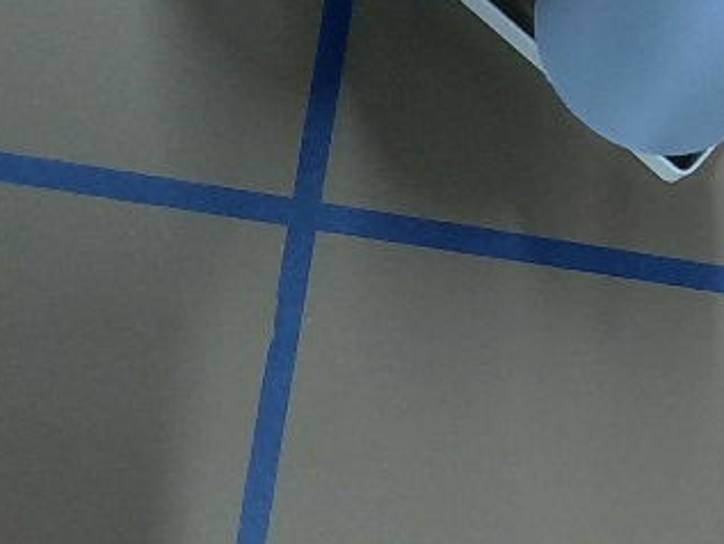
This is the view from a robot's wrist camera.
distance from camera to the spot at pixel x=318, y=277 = 372 mm
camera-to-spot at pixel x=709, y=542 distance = 368 mm
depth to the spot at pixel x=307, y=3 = 380 mm
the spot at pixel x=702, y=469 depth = 370 mm
